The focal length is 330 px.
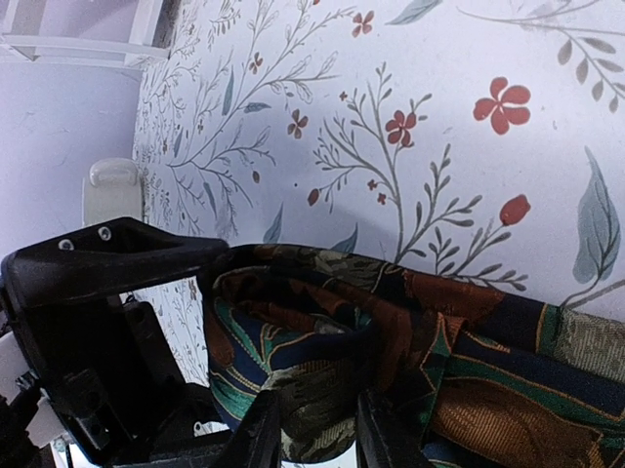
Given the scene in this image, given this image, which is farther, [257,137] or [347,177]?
[257,137]

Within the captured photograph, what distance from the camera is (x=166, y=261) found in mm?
94

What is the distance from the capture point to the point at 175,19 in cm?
33.0

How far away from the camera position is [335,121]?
129 mm

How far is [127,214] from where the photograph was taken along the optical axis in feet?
1.302

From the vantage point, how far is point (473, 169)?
87 mm

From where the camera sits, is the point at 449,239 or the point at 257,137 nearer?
the point at 449,239

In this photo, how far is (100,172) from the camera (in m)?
0.368

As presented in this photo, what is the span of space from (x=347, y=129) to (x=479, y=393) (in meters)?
0.101

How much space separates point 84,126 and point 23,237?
0.232 meters

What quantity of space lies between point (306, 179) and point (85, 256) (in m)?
0.094

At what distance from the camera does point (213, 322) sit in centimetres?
10.0

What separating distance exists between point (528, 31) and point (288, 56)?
0.115 m

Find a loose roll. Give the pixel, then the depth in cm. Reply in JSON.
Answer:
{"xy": [323, 321], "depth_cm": 9.6}

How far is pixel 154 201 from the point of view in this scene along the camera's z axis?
1.176ft

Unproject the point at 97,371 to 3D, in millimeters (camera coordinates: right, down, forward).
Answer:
(-91, 59, 111)

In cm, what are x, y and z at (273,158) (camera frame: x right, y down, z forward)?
(-2.0, -3.6, 16.2)

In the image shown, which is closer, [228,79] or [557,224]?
[557,224]
